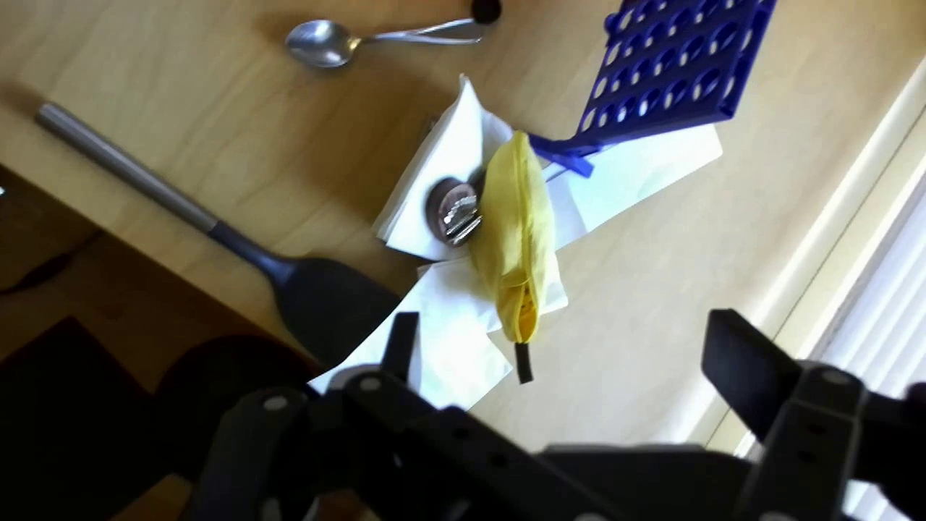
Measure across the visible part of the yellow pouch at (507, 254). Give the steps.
Physical size ≈ 8.1 cm
Opposite edges: (470, 247), (549, 262)
Size in the image = sqrt((549 - 470)^2 + (262 - 247)^2) = 80 px
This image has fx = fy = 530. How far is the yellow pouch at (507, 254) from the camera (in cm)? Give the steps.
Depth = focal length * physical size / size in the image = 530 * 8.1 / 80 = 53.7 cm
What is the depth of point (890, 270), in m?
0.665
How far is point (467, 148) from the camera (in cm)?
49.8
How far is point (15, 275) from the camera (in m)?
1.080
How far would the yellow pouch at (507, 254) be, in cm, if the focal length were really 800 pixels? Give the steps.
Depth = focal length * physical size / size in the image = 800 * 8.1 / 80 = 81.0 cm
